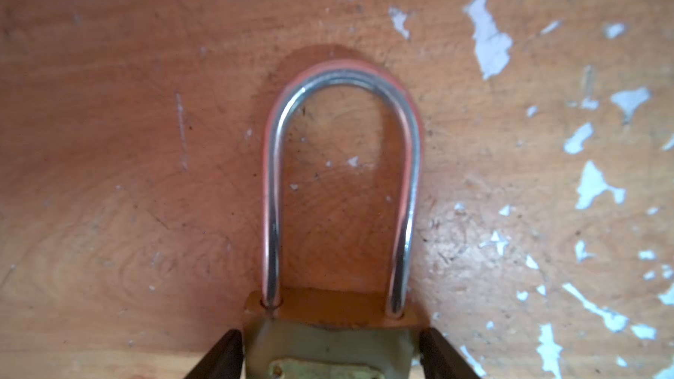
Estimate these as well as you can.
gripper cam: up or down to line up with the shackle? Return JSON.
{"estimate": "up"}
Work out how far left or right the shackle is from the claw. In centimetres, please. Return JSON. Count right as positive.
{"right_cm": 0.4}
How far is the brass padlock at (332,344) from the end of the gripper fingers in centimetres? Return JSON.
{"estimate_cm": 1.7}
